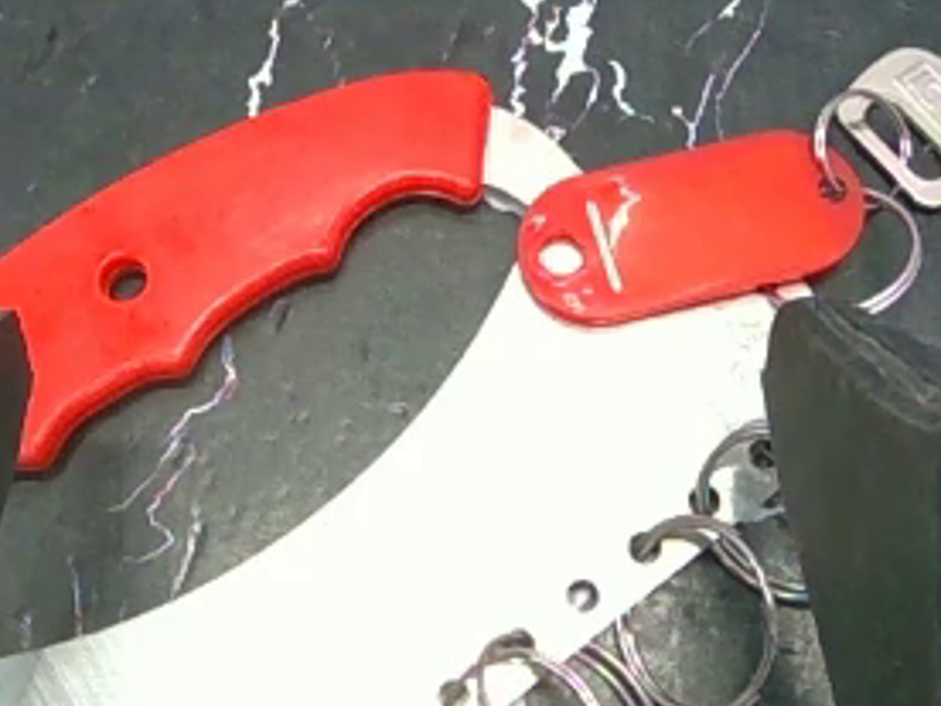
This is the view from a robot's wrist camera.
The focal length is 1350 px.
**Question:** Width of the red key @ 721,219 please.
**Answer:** Something like 0.8 in.

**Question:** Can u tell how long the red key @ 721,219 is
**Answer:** I'd say 1.9 in.

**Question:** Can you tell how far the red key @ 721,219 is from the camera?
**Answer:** 7.4 in, roughly.

